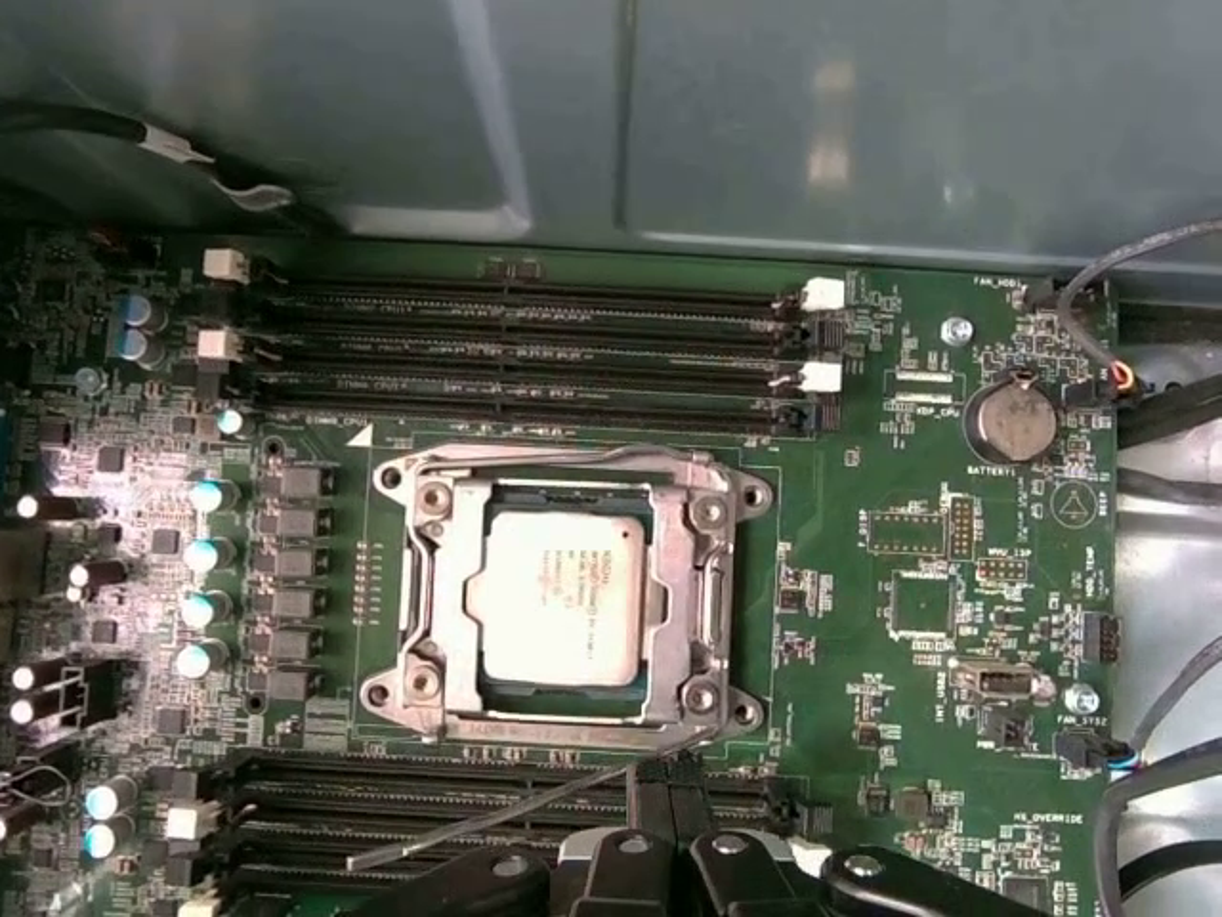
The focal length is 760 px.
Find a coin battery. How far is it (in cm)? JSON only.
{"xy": [1011, 419], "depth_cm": 19.2}
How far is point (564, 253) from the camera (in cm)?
20.0
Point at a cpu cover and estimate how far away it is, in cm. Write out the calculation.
Pixel: (443, 608)
Edge pixels: (403, 586), (731, 603)
Apparent size = sqrt((731 - 403)^2 + (603 - 586)^2) = 328 px
Physical size: about 8.3 cm
Depth = focal length * physical size / apparent size = 760 * 8.3 / 328 = 19.2 cm
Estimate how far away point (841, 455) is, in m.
0.197
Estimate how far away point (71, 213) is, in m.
0.190
